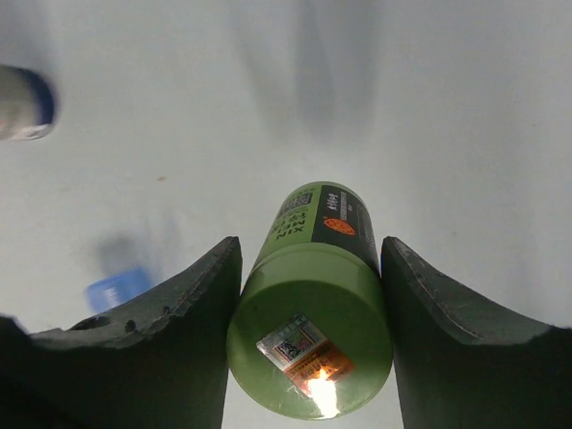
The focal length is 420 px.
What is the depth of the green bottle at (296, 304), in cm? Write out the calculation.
Actual size ≈ 4.1 cm
Edge pixels: (234, 314), (381, 291)
Size in pixels = √((381 - 234)² + (314 - 291)²) = 149 px
Depth = focal length × actual size / size in pixels = 420 × 4.1 / 149 = 11.6 cm
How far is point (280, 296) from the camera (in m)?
0.11
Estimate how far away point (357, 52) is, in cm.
26.0
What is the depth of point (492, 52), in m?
0.25
